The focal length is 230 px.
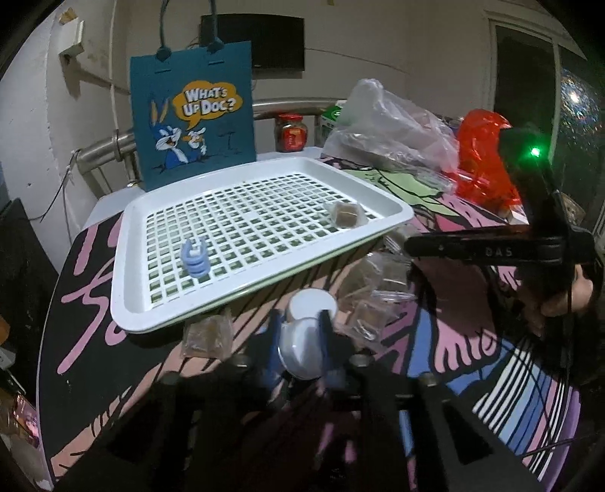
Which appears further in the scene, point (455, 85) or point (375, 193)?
point (455, 85)

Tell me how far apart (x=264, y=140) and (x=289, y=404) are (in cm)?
174.0

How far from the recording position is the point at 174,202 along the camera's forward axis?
308mm

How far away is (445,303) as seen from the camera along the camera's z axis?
18.1 cm

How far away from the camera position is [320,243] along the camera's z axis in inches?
7.32

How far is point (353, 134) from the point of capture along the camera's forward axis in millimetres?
457

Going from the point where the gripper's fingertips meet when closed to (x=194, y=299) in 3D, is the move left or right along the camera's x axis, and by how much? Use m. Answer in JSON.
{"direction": "left", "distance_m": 0.069}

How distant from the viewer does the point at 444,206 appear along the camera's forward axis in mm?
335

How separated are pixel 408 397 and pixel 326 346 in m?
0.046

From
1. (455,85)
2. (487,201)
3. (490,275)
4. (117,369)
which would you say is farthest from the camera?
(455,85)

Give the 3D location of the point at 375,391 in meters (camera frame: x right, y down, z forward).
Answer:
(0.027, 0.048, 0.068)

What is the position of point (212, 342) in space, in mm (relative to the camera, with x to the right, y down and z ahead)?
(-58, 57, 139)

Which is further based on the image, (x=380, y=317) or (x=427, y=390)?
(x=380, y=317)

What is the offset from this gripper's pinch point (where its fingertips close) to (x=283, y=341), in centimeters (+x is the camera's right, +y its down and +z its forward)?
(-0.9, 1.6, 0.0)

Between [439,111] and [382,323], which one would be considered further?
[439,111]

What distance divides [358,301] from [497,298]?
0.166m

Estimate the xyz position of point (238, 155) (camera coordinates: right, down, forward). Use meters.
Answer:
(-0.133, -0.219, 0.464)

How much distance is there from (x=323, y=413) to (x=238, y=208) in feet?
0.824

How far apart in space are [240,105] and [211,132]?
8.2cm

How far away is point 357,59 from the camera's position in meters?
1.496

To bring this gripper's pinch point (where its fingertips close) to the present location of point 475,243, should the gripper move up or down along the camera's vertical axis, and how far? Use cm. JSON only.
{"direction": "up", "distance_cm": 4.3}

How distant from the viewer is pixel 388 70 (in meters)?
1.690

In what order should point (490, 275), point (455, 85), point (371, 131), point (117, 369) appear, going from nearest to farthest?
point (117, 369) < point (490, 275) < point (371, 131) < point (455, 85)

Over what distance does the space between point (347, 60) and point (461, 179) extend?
191.2 centimetres

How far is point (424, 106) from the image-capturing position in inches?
73.27

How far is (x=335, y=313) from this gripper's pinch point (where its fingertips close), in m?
0.045

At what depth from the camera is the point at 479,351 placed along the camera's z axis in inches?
5.41
